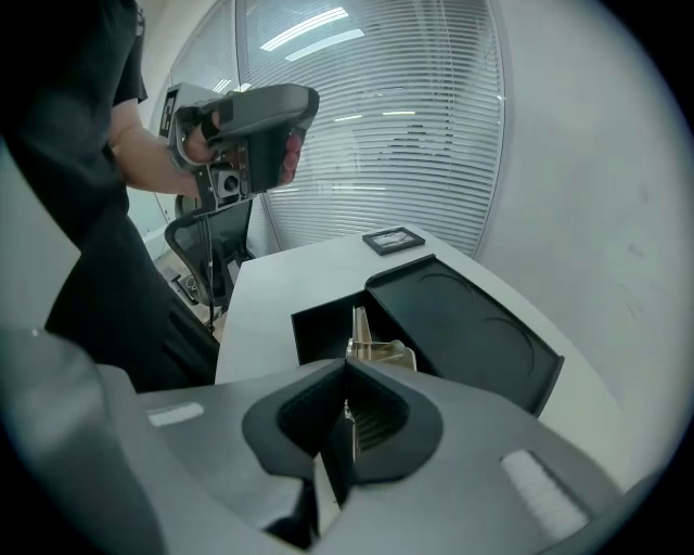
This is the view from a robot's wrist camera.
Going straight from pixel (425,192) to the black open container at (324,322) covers 571 millimeters.
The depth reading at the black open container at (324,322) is 250 millimeters.
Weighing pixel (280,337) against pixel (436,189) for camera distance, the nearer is pixel (280,337).
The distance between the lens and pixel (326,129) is 523 millimeters.
